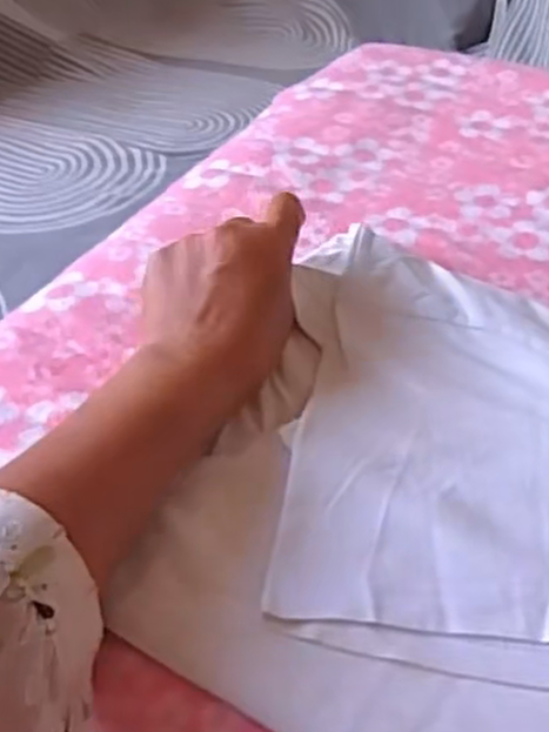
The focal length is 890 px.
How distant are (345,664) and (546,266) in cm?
29.5

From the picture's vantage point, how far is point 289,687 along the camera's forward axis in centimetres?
33.6

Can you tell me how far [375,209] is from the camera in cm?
59.2

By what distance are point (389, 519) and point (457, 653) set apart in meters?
0.062

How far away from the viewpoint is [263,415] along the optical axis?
0.451m

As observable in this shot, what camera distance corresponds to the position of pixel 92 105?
4.402 feet

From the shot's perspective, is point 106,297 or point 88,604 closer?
point 88,604

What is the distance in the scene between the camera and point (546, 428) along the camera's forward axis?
1.403ft

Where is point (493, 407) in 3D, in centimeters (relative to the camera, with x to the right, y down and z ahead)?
(10.7, 2.0, 43.9)

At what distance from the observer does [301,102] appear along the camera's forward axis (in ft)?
2.348

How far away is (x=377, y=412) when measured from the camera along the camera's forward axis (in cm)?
43.1

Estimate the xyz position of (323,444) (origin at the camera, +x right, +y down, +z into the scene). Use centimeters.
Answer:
(2.3, 3.6, 41.3)

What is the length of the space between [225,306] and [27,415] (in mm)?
121

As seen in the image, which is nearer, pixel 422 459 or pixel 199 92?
pixel 422 459

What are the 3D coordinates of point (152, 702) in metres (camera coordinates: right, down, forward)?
(-0.046, 0.126, 0.349)

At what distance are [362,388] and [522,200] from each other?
232mm

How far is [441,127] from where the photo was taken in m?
0.676

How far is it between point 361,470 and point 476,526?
0.055 m

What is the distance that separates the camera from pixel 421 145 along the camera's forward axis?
656mm

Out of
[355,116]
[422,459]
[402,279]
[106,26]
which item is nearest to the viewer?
[422,459]

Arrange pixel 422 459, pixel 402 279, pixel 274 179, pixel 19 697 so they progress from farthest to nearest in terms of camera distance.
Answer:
pixel 274 179, pixel 402 279, pixel 422 459, pixel 19 697

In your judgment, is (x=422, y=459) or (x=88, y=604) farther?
(x=422, y=459)

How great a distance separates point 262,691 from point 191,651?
0.032 meters
